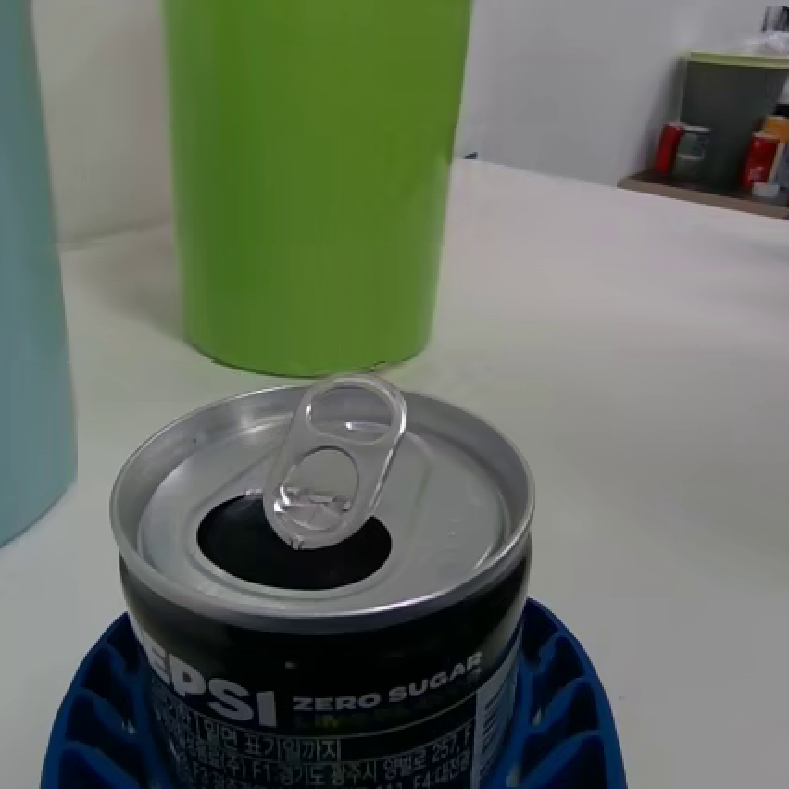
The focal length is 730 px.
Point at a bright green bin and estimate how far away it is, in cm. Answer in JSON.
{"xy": [315, 71], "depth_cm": 31.6}
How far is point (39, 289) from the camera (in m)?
0.25
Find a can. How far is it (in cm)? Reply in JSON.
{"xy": [669, 136], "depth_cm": 148.1}
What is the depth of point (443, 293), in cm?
50.9
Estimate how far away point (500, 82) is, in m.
0.95
